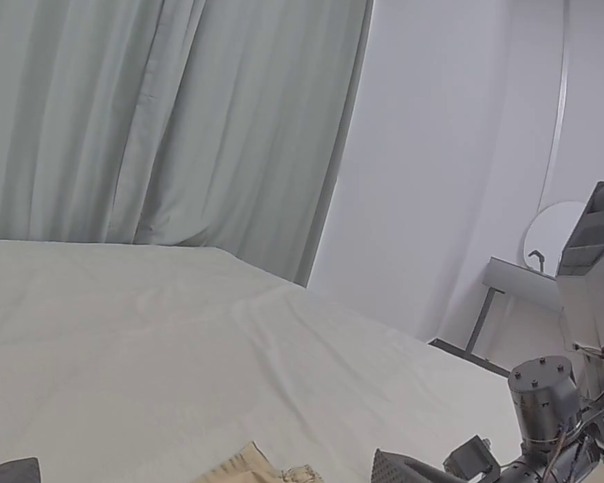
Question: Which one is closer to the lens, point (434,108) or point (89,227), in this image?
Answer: Point (89,227)

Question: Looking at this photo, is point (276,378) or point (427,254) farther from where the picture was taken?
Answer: Point (427,254)

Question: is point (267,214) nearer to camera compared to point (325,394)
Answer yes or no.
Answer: No

